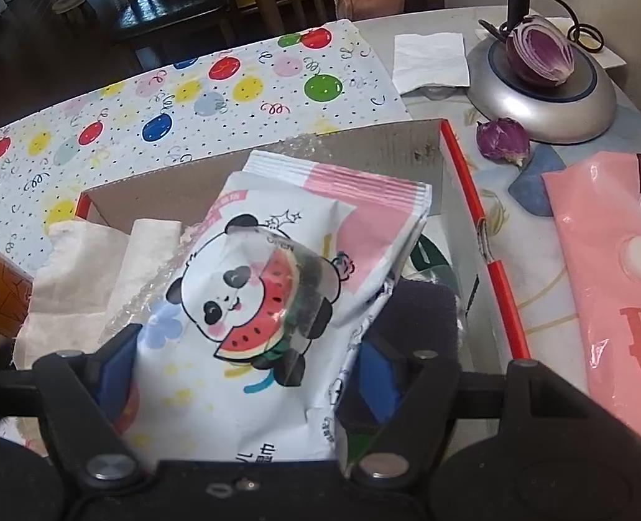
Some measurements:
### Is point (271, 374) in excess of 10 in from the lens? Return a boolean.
false

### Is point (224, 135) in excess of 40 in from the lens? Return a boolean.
false

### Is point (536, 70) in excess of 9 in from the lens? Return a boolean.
true

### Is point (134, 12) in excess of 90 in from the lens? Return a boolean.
false

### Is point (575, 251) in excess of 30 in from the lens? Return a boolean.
false

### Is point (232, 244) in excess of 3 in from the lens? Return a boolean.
true

